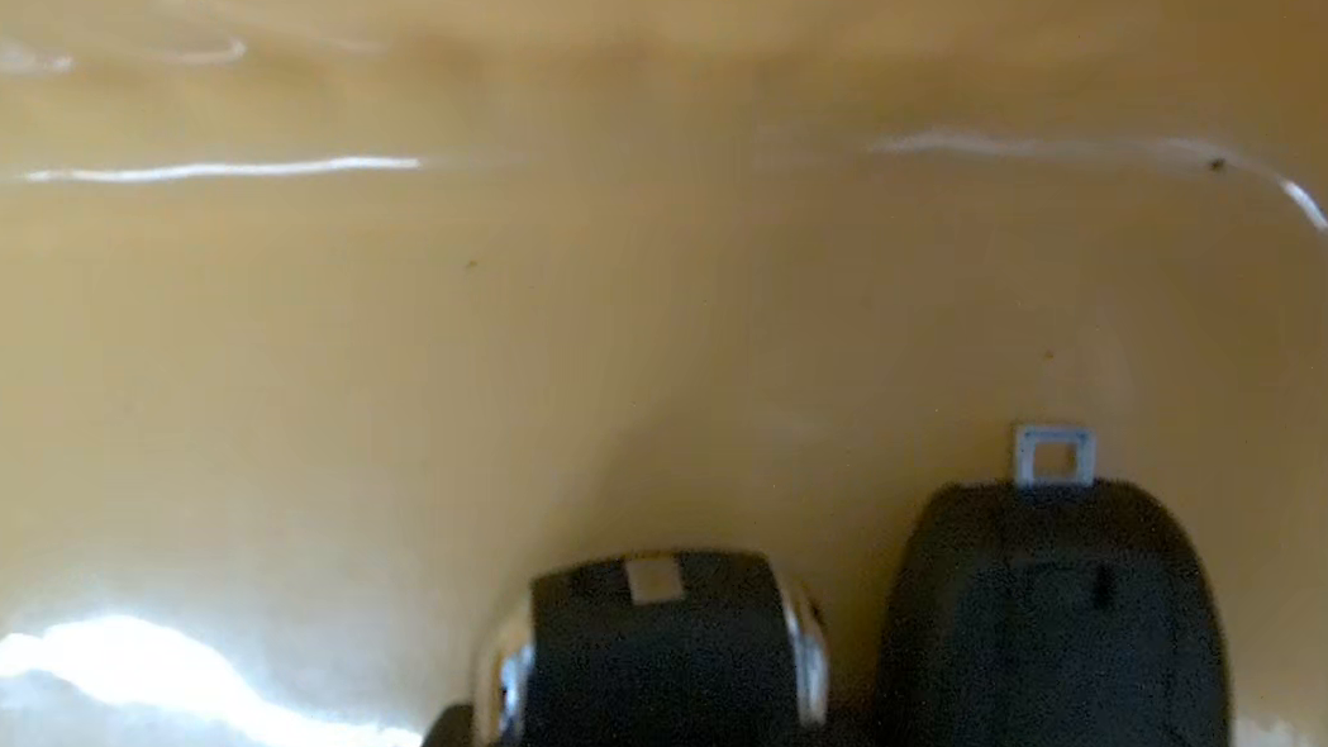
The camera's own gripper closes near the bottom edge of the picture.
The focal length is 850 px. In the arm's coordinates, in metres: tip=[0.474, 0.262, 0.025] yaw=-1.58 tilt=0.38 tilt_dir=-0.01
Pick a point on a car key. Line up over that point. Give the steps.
Car key: pixel (657, 746)
Spot straight below the gripper: (683, 744)
Gap right in the image ~ -0.003 m
Gap up in the image ~ 0.012 m
Image right, in the arm's axes = (cos(yaw), sin(yaw)) = (cos(-1.58), sin(-1.58)) = (-0.009, -1.000)
Image up, in the arm's axes = (-sin(yaw), cos(yaw)) = (1.000, -0.009)
Move = gap right * image right + gap up * image up = -0.003 * (-0.009, -1.000) + 0.012 * (1.000, -0.009) = (0.012, 0.003) m
Target = tip + move = (0.474, 0.262) + (0.012, 0.003) = (0.486, 0.265) m
Length of the move = sqrt(0.012**2 + 0.003**2) = 0.012 m
Lined up before the move (within 0.02 m)? 0.012 < 0.02, so yes
